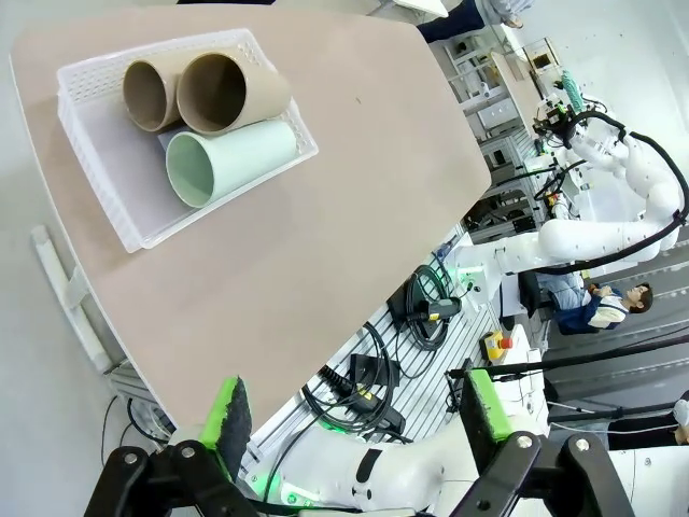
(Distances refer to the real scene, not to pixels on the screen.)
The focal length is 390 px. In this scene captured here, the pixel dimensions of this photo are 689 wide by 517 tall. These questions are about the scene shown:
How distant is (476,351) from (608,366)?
285.2 cm

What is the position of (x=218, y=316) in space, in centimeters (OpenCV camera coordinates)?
(-15.2, 6.3, 48.2)

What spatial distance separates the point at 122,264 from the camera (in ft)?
1.30

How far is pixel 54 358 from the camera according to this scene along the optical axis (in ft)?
3.18

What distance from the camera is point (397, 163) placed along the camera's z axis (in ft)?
3.29

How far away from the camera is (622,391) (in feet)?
9.06

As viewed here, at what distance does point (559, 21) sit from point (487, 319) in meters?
4.10

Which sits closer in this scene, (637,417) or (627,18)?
(637,417)

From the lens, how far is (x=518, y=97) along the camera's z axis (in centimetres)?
223.1

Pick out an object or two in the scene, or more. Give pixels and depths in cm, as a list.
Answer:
- mint cup (231, 161): 39.8 cm
- basket (102, 183): 33.7 cm

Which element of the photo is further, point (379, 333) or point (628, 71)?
point (628, 71)

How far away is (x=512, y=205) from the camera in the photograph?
268.9 centimetres

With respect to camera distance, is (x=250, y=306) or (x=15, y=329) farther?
(x=15, y=329)

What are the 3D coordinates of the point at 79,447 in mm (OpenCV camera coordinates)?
(-806, 565, 941)

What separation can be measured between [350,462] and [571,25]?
4851mm

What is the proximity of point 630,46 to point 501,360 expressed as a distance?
13.907 feet

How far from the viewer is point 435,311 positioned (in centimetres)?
98.7

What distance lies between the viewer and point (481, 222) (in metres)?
2.85
